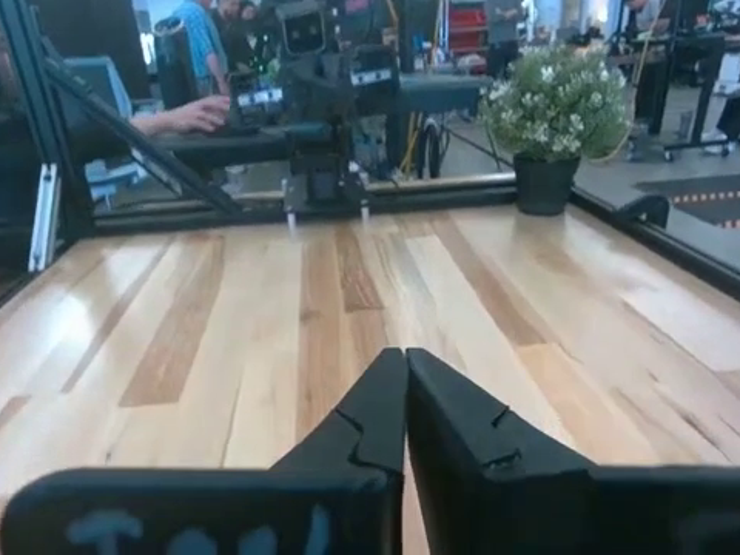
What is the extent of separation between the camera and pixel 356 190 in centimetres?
72.2

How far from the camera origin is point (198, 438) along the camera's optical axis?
32.7 centimetres

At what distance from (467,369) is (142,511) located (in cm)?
36.8

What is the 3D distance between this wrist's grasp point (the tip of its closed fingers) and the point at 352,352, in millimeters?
309

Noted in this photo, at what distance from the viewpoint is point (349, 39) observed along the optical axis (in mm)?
559

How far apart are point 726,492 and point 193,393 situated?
0.38m

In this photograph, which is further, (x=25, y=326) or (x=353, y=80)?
(x=353, y=80)

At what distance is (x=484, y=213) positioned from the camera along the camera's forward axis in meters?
0.73

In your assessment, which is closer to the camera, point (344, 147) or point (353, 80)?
point (353, 80)

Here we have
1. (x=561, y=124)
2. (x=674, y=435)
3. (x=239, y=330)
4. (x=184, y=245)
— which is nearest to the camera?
(x=674, y=435)

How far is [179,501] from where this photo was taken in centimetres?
3.5

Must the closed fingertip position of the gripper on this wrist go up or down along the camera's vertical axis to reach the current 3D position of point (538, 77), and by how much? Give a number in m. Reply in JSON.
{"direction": "up", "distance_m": 0.262}

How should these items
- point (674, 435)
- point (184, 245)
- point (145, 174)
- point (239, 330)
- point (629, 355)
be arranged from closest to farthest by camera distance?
point (674, 435)
point (629, 355)
point (239, 330)
point (184, 245)
point (145, 174)

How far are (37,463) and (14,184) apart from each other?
55.7cm

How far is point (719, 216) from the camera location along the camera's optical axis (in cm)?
306.3

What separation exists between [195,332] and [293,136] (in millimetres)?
352

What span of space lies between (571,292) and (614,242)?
15.8 cm

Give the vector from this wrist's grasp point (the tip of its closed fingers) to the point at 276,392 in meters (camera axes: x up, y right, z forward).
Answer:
(-0.067, -0.077, 0.261)

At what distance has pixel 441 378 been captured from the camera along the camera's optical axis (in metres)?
0.09

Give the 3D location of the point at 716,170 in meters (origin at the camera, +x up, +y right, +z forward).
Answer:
(0.836, 2.695, 3.947)

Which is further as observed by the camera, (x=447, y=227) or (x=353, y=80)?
(x=447, y=227)

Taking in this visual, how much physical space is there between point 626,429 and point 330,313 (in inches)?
10.32

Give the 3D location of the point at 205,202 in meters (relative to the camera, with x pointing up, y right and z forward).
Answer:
(0.110, -0.242, 0.727)

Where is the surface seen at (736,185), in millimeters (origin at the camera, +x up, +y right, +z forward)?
(646, 2573, 3564)

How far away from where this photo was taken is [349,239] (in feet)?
2.15

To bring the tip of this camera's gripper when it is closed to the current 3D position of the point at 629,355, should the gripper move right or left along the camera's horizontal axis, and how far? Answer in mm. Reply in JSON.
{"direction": "right", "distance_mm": 195}

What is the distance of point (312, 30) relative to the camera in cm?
53.5
